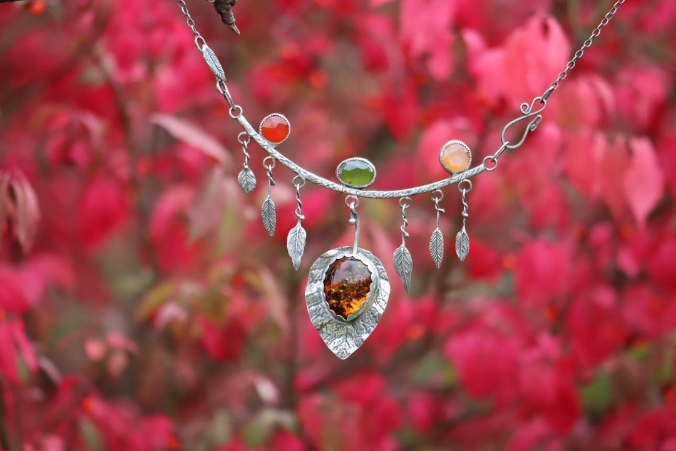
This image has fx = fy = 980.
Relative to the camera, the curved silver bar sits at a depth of 37.8 centimeters.
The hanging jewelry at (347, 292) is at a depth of 37.6 centimeters.
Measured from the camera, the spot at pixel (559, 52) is 49.2 centimeters away.
